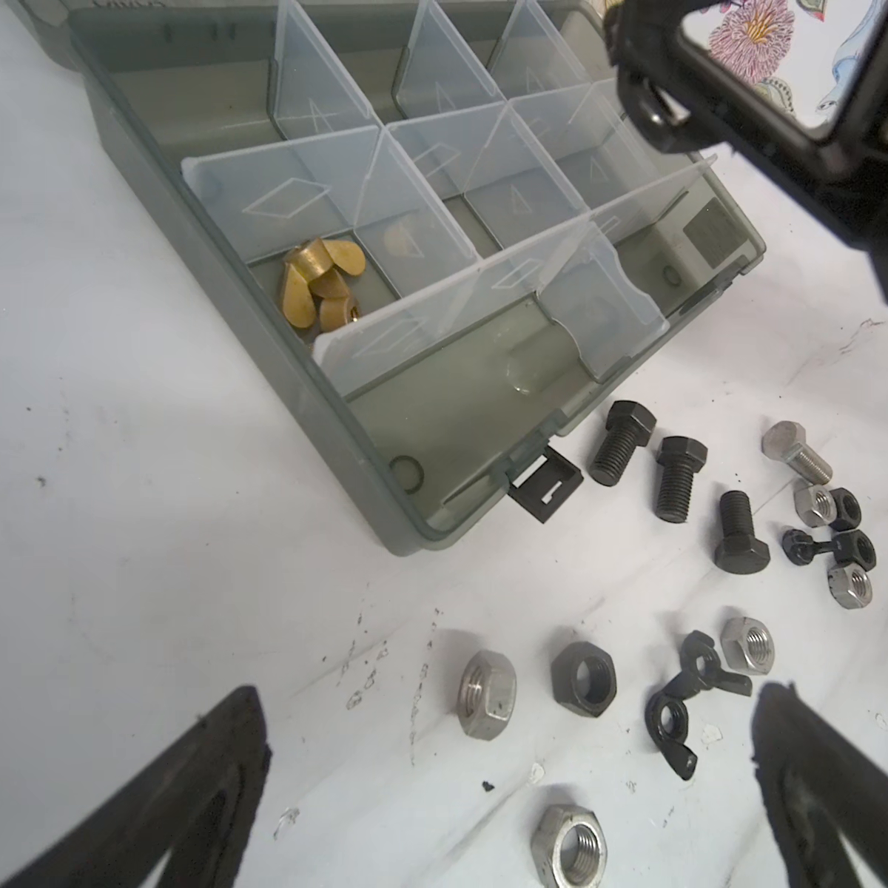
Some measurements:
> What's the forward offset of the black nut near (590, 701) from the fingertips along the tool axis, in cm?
7.1 cm in the pointing direction.
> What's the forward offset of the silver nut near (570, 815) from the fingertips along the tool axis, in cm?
4.0 cm in the pointing direction.
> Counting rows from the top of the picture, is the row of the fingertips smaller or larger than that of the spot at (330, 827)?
The row number is smaller for the fingertips.
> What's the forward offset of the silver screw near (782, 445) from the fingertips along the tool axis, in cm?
22.0 cm in the pointing direction.
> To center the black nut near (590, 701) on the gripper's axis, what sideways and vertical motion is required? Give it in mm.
The sideways and vertical offset from the gripper's axis to the black nut near (590, 701) is 33 mm to the right and 92 mm down.
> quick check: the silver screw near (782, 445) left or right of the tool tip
The silver screw near (782, 445)? right.
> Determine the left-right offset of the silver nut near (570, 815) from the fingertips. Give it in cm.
Close to 2.3 cm to the right.
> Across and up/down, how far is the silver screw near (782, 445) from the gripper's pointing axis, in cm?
It's 17.8 cm to the right and 6.4 cm down in the gripper's frame.
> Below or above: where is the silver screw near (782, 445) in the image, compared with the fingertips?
The silver screw near (782, 445) appears above the fingertips in the image.
